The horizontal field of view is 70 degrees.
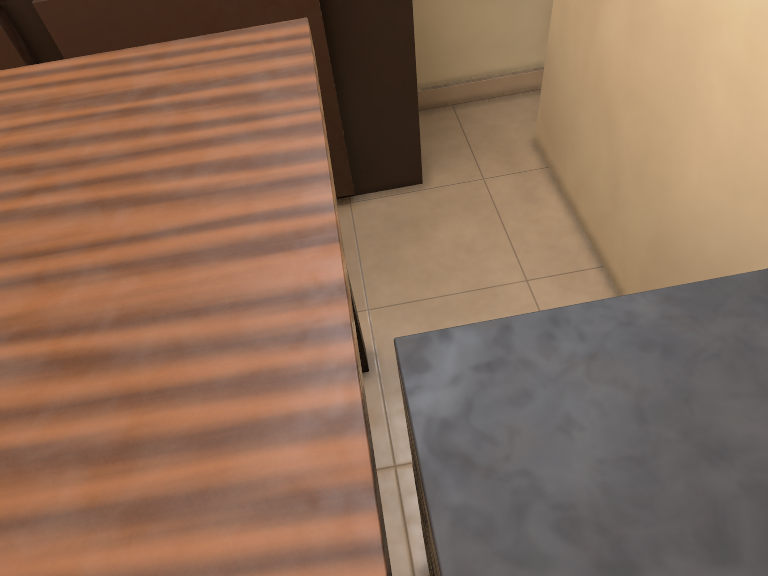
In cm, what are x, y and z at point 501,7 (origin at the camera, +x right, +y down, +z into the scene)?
(40.0, -95.5, 185.1)

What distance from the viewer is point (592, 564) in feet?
0.97

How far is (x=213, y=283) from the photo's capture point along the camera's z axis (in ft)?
1.57

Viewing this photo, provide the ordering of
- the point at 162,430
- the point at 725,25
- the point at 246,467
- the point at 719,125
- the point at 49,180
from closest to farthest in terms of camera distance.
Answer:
the point at 246,467 → the point at 162,430 → the point at 49,180 → the point at 725,25 → the point at 719,125

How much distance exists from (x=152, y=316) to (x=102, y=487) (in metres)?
0.14

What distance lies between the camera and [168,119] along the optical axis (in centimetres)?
65.4

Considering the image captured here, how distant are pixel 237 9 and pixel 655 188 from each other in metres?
1.03

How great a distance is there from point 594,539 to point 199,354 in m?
0.31

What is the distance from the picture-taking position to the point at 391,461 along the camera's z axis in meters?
1.24

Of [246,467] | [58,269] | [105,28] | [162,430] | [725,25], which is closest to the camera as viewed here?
[246,467]

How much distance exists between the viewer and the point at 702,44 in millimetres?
957

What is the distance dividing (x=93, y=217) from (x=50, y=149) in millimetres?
158

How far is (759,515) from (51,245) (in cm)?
60.6

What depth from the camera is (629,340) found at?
1.247 feet

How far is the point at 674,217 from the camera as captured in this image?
1.14 m

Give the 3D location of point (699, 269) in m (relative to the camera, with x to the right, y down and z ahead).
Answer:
(0.630, -0.037, 1.085)

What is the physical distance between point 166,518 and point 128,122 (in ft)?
1.62

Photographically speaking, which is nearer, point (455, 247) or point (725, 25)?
point (725, 25)

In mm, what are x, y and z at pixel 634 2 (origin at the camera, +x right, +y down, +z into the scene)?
(525, -599, 1140)

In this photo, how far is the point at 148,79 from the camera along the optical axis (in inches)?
28.36

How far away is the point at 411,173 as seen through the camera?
177.8cm

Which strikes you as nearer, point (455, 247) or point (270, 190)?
point (270, 190)

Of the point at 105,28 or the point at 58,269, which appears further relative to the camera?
the point at 105,28
